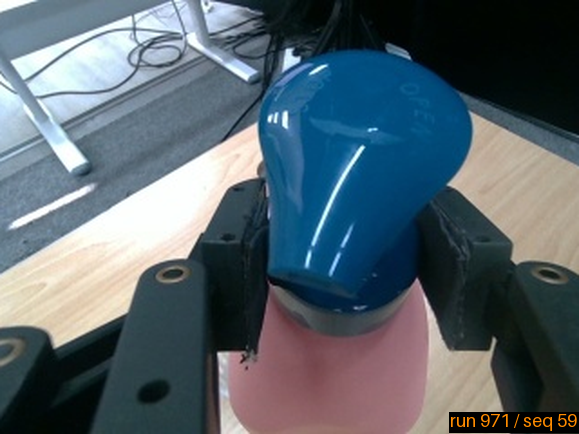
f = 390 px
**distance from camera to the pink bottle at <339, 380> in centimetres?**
Looks like 8.9 cm.

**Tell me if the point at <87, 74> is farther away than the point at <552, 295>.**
Yep

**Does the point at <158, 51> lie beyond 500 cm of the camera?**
Nope

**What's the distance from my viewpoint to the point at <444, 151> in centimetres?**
It's 7.1 cm away.

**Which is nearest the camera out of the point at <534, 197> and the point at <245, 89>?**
The point at <534, 197>, it seems.

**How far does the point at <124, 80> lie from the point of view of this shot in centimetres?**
Depth: 178.3 cm.

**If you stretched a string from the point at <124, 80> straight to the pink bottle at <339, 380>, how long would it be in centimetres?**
About 195.8 cm.

